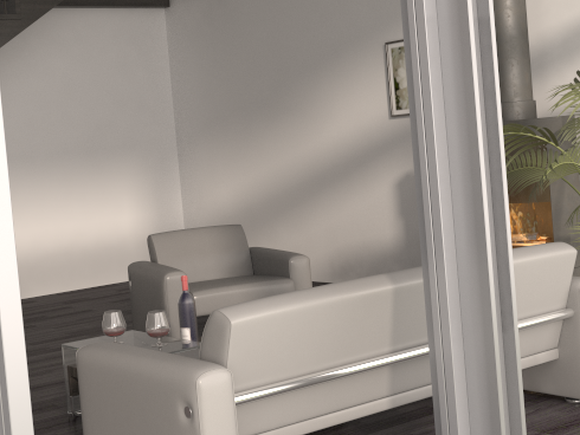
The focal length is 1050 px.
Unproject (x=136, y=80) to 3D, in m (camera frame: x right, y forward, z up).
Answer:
(-1.52, 10.32, 1.36)

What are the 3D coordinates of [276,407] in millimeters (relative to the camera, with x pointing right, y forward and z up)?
(-48, 3606, -649)

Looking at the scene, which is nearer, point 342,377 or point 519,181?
point 342,377

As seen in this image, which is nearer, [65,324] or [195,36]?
[65,324]

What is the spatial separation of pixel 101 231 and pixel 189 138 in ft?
4.21

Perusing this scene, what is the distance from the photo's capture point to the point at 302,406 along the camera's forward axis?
3.69 m

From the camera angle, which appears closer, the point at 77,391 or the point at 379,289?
the point at 379,289

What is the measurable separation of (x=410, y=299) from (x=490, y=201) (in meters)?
0.63

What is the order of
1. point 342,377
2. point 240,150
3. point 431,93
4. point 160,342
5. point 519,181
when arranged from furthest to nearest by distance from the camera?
point 240,150 > point 519,181 > point 160,342 > point 342,377 > point 431,93

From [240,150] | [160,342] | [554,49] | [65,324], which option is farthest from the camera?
[240,150]

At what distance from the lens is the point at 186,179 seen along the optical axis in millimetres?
10543

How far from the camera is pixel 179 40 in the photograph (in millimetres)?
10371

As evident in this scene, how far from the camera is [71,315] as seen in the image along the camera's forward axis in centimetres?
832

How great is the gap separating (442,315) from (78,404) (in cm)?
233

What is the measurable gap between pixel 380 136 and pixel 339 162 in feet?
1.80

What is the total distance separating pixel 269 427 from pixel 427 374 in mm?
769

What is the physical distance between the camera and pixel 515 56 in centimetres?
649

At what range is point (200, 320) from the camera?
7.54m

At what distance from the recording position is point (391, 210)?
832cm

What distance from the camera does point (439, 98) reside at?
337cm

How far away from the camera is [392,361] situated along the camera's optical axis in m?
3.86

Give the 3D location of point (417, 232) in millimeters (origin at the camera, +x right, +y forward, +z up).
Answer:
(970, 8130, -112)

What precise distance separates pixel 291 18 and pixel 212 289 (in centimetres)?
361
